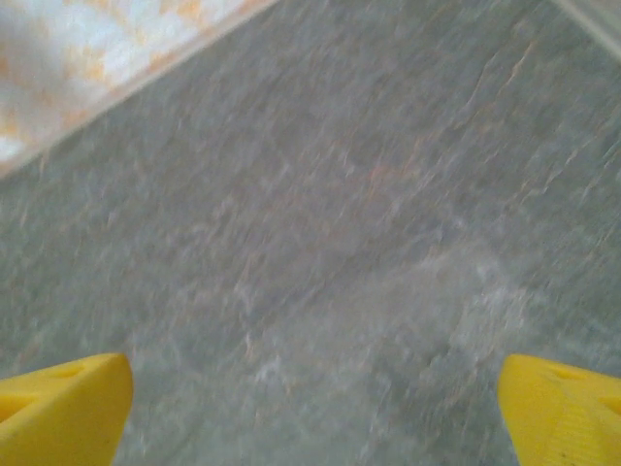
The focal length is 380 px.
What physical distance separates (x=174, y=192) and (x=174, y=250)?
6.4 centimetres

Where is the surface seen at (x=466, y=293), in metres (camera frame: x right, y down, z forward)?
(0.109, 0.046, 0.272)

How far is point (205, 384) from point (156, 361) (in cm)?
5.5

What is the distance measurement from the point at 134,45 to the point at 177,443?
17.34 inches

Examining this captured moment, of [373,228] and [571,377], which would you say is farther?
[373,228]

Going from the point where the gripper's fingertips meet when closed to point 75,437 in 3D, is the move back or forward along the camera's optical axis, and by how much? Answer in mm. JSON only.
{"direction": "back", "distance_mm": 21}

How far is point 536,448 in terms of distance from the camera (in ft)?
0.262

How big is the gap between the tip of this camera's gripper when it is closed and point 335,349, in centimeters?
20.4

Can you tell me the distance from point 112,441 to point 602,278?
28.9cm

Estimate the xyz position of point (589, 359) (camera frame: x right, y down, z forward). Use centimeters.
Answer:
(17.4, 8.2, 23.7)

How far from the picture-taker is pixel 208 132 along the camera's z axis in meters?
0.403

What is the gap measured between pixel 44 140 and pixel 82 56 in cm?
13.6

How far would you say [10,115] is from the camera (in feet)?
1.548

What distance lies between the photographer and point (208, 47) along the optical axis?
44.8 centimetres

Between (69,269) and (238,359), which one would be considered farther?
(69,269)

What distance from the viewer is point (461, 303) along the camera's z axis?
0.890 ft

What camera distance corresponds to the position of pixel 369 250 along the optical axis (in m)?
0.305

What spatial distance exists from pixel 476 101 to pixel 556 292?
165 millimetres

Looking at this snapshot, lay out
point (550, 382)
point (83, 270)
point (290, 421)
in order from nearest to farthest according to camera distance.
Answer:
point (550, 382) → point (290, 421) → point (83, 270)

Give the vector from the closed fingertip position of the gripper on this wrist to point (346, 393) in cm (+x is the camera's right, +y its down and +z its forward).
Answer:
(2.3, 8.5, 18.3)

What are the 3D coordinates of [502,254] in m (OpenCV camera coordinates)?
(0.136, 0.018, 0.273)

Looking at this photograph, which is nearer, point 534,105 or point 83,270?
point 534,105

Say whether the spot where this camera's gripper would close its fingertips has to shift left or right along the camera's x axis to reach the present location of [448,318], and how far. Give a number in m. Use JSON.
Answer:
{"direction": "right", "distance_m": 0.096}

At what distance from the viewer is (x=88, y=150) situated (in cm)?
45.5

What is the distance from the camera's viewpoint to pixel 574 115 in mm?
288

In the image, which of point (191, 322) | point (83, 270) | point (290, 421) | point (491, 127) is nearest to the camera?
point (290, 421)

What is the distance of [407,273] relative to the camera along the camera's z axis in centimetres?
29.0
